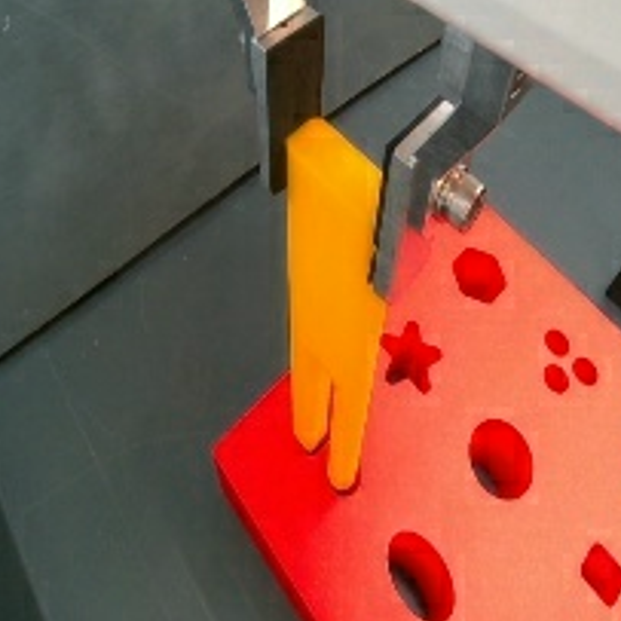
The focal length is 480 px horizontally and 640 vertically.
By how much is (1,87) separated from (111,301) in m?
0.13

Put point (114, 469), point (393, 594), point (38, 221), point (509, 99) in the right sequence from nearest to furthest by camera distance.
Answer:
point (509, 99)
point (393, 594)
point (114, 469)
point (38, 221)

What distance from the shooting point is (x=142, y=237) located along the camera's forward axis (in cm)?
36.8

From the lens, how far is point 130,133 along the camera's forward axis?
35.3 centimetres

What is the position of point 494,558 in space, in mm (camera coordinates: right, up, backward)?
(93, -94, -240)

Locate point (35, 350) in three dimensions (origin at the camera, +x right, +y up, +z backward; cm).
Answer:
(-19.5, -2.1, -33.6)

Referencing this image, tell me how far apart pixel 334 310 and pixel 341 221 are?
3.3cm

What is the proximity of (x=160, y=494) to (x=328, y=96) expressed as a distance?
0.30 m

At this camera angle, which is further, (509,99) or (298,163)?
(298,163)

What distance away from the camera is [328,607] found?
8.98 inches

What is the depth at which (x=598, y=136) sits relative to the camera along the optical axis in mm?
456

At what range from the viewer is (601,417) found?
0.905 feet

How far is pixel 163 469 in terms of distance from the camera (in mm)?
303

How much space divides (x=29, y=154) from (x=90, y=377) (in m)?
0.12

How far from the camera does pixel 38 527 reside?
0.28 meters

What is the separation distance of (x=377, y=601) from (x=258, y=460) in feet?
0.26

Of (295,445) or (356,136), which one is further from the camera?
(356,136)

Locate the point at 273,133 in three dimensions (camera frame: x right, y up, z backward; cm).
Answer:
(-1.1, 4.0, -14.3)

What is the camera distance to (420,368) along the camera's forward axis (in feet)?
0.98

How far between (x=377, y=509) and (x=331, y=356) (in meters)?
0.09

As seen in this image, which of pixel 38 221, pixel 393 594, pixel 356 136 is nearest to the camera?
pixel 393 594

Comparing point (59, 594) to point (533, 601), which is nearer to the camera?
point (533, 601)

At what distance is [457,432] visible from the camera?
26.9 cm
